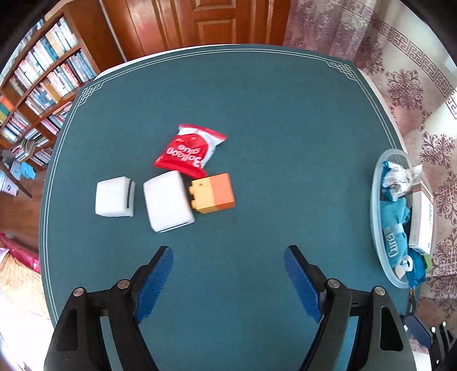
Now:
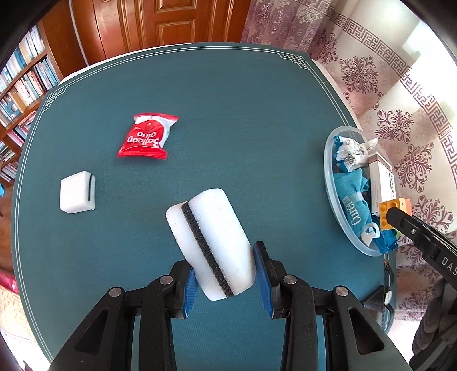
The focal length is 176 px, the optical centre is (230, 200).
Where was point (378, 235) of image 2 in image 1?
[410, 269]
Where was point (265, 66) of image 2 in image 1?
[313, 75]
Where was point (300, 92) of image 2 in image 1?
[349, 106]
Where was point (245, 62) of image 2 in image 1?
[292, 69]
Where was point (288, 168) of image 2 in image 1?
[335, 192]
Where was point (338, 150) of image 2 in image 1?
[385, 176]
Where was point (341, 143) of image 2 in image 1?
[389, 169]
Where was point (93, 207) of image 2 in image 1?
[131, 214]
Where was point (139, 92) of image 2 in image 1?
[181, 95]
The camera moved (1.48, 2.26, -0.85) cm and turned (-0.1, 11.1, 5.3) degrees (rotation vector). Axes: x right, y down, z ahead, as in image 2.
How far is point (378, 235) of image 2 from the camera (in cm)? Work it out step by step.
Match in image 1: (410, 269)
Lens distortion: too large to triangulate
Depth by eye ≈ 17.4 cm
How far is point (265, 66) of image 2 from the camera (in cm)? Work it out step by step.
Match in image 1: (313, 75)
Lens distortion: too large to triangulate
Depth by eye ≈ 29.4 cm
